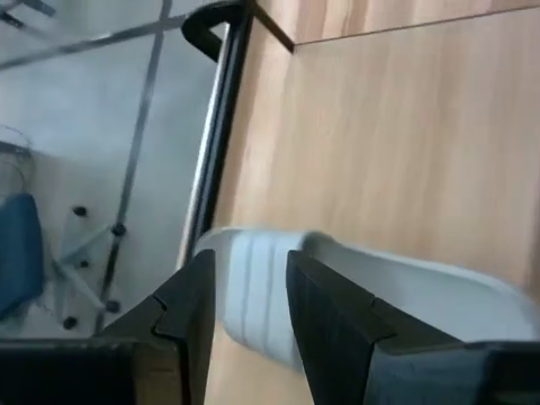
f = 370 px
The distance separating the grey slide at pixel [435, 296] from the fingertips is 0.178 m.
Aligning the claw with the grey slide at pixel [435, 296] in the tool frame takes 0.125 m right and 0.078 m down.
